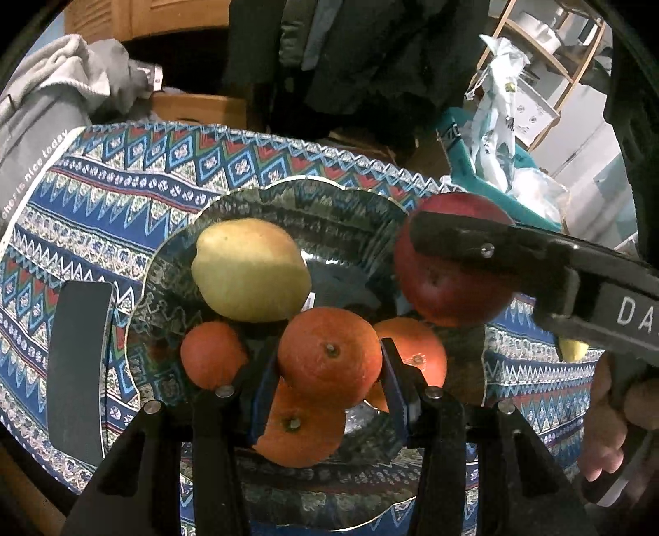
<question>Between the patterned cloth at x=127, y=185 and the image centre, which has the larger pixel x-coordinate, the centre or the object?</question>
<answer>the centre</answer>
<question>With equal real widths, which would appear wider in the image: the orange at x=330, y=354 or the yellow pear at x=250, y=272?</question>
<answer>the orange</answer>
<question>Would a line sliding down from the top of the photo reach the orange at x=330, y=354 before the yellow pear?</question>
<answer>no</answer>
